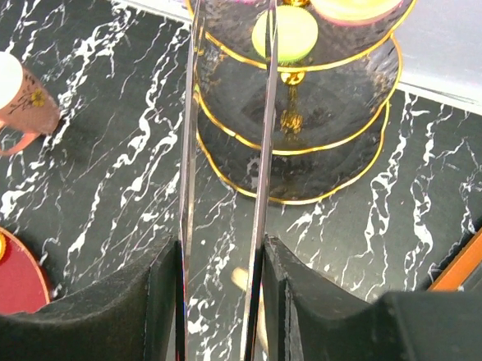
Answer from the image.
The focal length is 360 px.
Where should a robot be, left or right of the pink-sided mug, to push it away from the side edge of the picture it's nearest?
left
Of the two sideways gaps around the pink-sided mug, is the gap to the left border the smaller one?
yes
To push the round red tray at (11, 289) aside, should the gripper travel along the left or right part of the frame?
left
